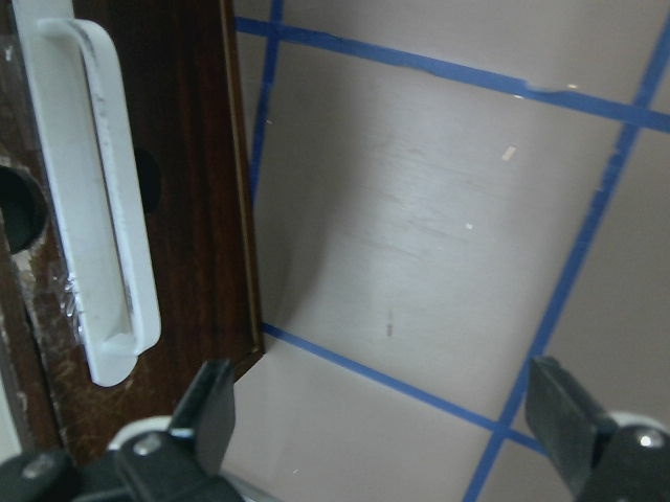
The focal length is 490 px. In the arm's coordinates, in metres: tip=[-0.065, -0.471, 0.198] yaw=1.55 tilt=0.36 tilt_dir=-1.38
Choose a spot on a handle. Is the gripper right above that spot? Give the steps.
Handle: at (93, 210)
Where the gripper would land: (466, 229)
Offset right in the image: about -0.160 m
Offset up in the image: about 0.035 m
Image right, in the arm's axes = (cos(yaw), sin(yaw)) = (cos(1.55), sin(1.55)) = (0.021, 1.000)
Image up, in the arm's axes = (-sin(yaw), cos(yaw)) = (-1.000, 0.021)
Move = offset right * image right + offset up * image up = -0.160 * (0.021, 1.000) + 0.035 * (-1.000, 0.021) = (-0.038, -0.159) m
Goal = tip + move = (-0.065, -0.471) + (-0.038, -0.159) = (-0.103, -0.630) m
Length of the move = sqrt((-0.038)^2 + (-0.159)^2) = 0.163 m
Lined up (within 0.02 m)? 0.163 >= 0.02, so no
